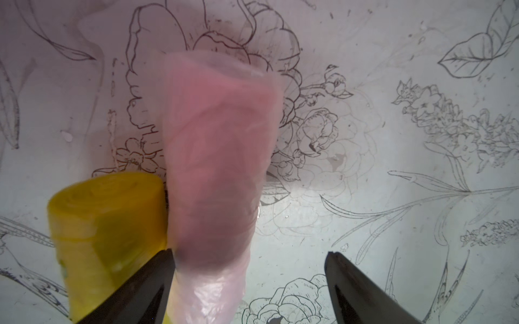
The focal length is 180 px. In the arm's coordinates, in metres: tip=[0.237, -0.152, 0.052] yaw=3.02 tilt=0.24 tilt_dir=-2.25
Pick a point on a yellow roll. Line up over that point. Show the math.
Yellow roll: pixel (107, 213)
Where the gripper would land: (250, 253)
Offset right in the image ≈ -0.065 m
Offset up in the image ≈ 0.030 m
Image right, in the arm's axes = (cos(yaw), sin(yaw)) = (cos(3.02), sin(3.02)) = (-0.993, 0.121)
Image up, in the arm's axes = (-sin(yaw), cos(yaw)) = (-0.121, -0.993)
Move = offset right × image right + offset up × image up = -0.065 × (-0.993, 0.121) + 0.030 × (-0.121, -0.993) = (0.061, -0.038) m
New position = tip + move = (0.237, -0.152) + (0.061, -0.038) = (0.298, -0.190) m
Length of the move = √(0.061² + (-0.038)²) = 0.072 m
Lined up before the move (within 0.02 m)? 0.072 ≥ 0.02, so no
